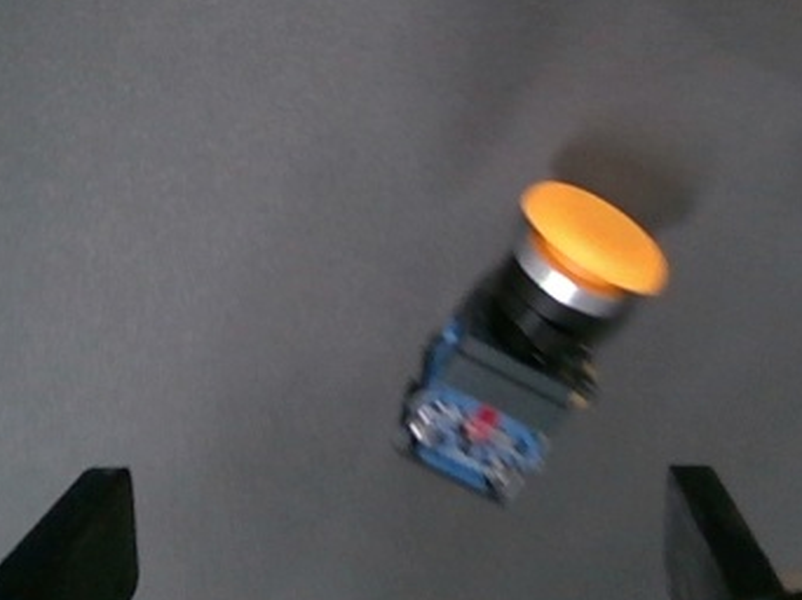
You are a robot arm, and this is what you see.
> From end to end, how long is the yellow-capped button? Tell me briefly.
Roughly 3.9 cm.
